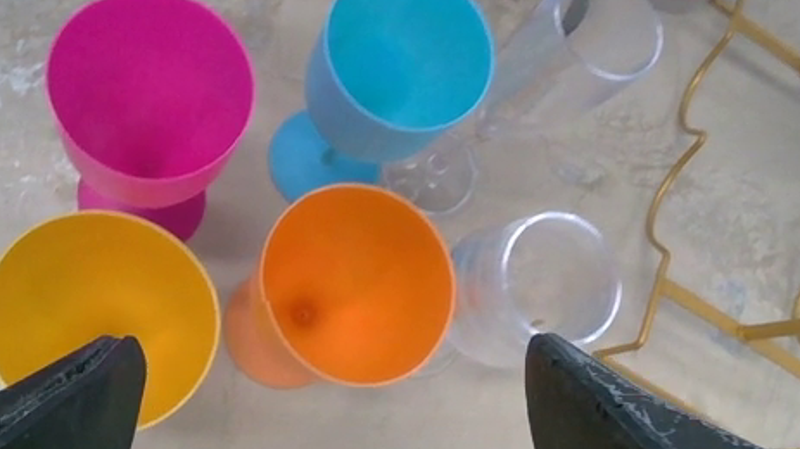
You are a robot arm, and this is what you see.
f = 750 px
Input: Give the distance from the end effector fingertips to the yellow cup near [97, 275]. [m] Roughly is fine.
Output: approximately 0.21 metres
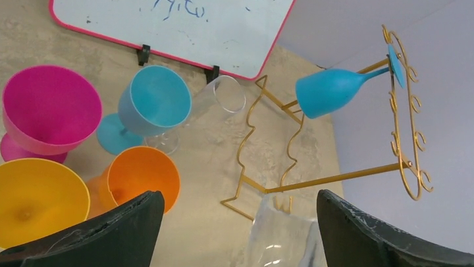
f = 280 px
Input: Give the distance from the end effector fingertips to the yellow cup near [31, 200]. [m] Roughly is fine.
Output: approximately 0.31 metres
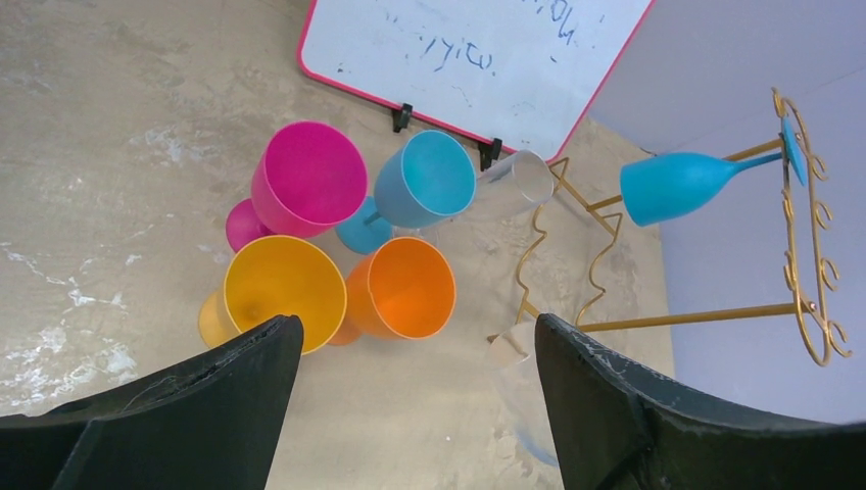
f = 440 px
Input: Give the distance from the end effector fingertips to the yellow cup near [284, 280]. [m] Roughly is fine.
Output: approximately 0.24 metres
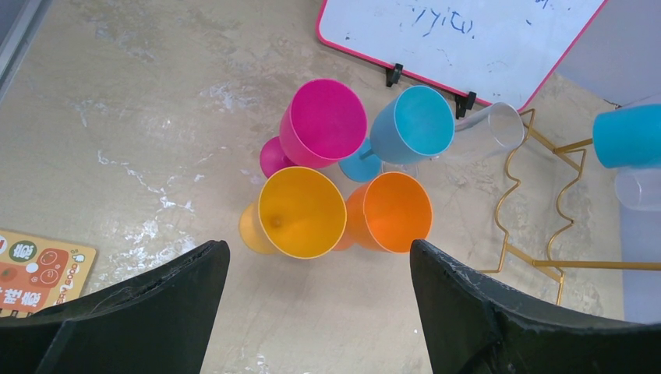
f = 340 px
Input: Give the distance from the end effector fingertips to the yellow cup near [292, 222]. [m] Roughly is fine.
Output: approximately 0.26 metres
